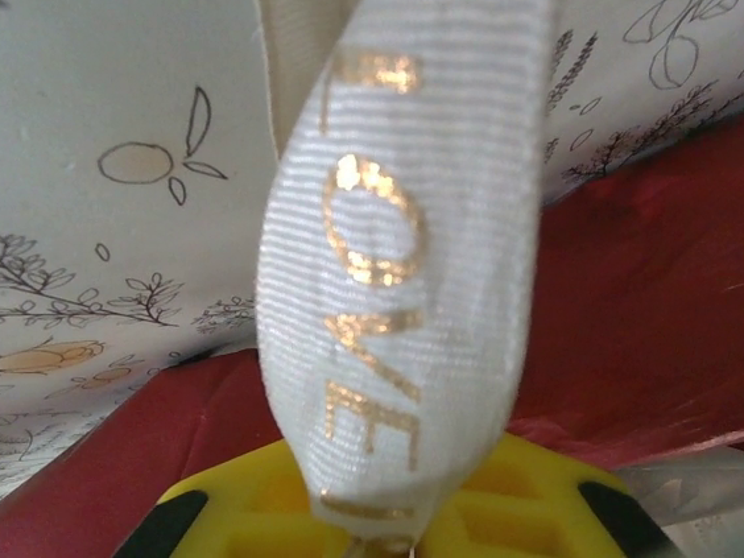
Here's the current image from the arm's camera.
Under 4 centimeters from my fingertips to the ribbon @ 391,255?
no

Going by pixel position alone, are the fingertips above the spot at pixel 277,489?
yes

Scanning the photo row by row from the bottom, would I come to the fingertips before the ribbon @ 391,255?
yes

